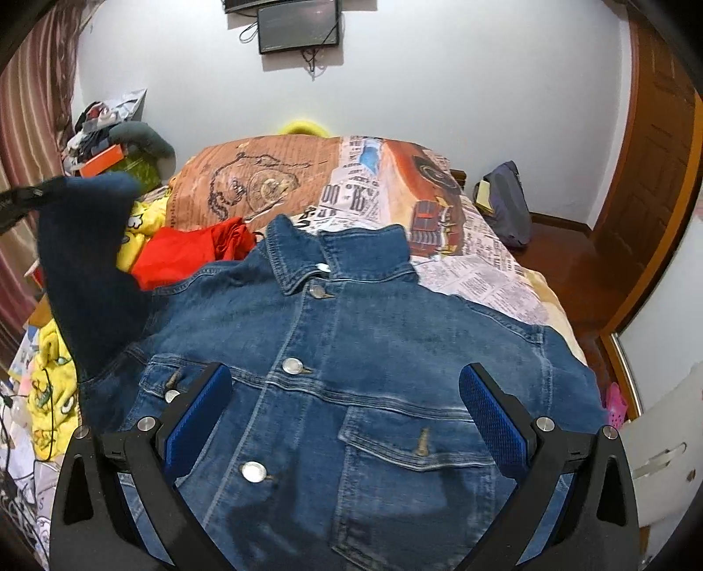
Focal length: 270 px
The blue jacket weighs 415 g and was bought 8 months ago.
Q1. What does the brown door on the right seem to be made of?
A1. Wood.

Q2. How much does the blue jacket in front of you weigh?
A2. The blue jacket weighs 415 g.

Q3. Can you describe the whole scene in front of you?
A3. I'm in a bedroom, with a blue jacket spread out in front of my gripper and a bed with a printed cover behind it. A red garment and some yellow fabric lie to the left, near a curtain and a pile of clutter. A dark screen hangs on the pale back wall, and a brown door is on the right.

Q4. Can you tell me whether the red garment at column 189, row 250 or the point at column 242, row 154 is closer to the camera?
A4. the red garment at column 189, row 250

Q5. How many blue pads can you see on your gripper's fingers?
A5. There are two blue pads on my gripper's fingers.

